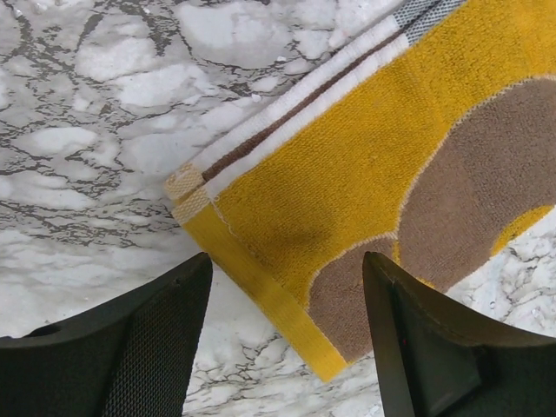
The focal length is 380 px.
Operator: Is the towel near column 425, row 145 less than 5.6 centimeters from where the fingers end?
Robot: No
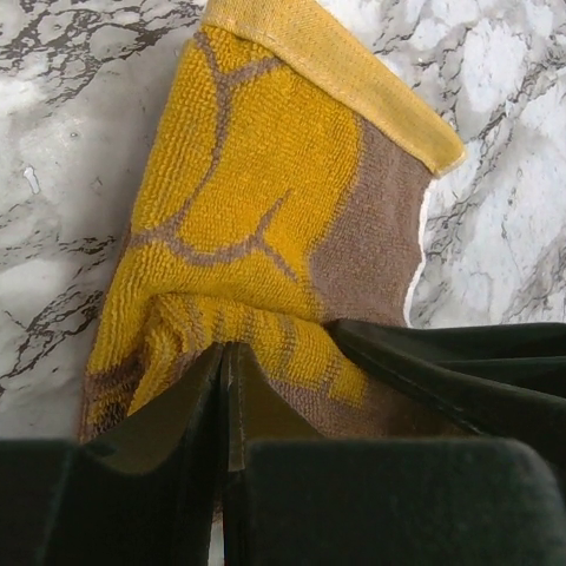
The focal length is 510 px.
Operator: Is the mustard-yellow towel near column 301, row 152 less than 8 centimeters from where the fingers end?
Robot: Yes
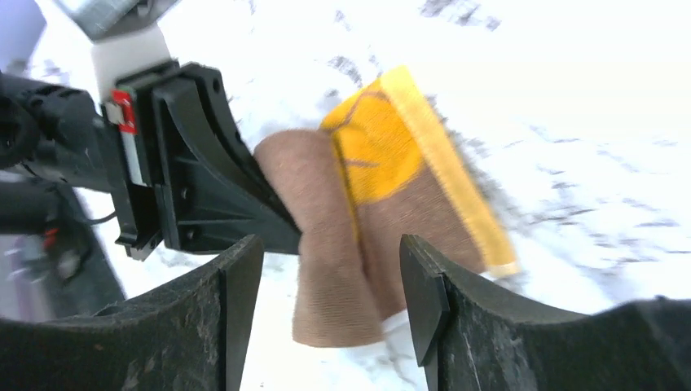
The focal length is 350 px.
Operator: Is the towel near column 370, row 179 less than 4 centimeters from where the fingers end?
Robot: No
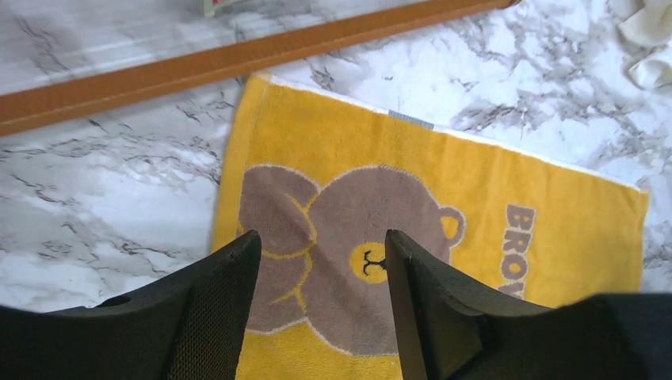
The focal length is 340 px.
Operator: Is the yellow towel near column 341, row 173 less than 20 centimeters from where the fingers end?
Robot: Yes
